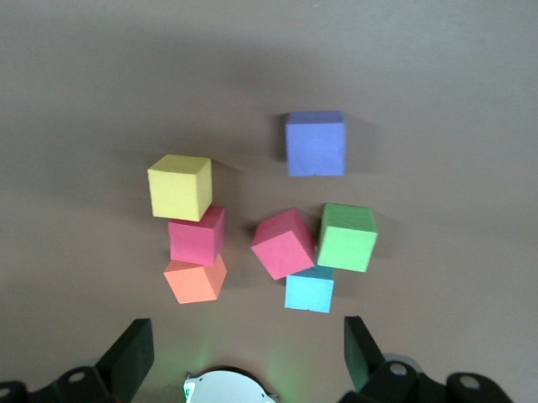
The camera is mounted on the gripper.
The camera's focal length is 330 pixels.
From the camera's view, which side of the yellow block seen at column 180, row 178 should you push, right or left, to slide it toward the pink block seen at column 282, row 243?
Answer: Left.
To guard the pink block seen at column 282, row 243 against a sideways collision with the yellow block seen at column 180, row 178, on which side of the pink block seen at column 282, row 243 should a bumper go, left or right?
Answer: Left.
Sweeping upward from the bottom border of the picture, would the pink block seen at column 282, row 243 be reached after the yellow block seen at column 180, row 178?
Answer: No.
